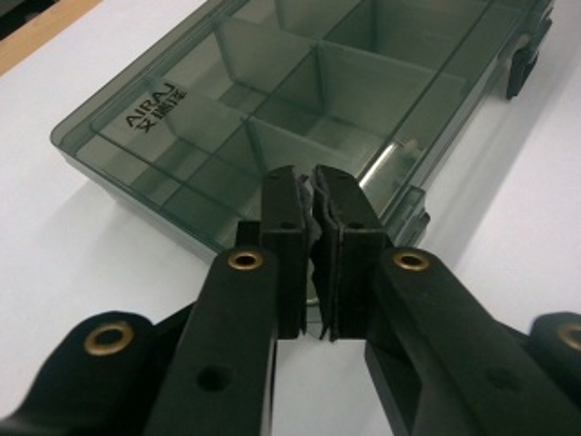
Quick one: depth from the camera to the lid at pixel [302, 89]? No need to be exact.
Roughly 173 millimeters.
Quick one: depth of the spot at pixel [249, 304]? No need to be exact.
Roughly 65 millimeters.
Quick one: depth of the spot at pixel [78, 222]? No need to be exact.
Roughly 192 millimeters.
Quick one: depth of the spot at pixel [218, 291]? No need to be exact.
Roughly 67 millimeters.
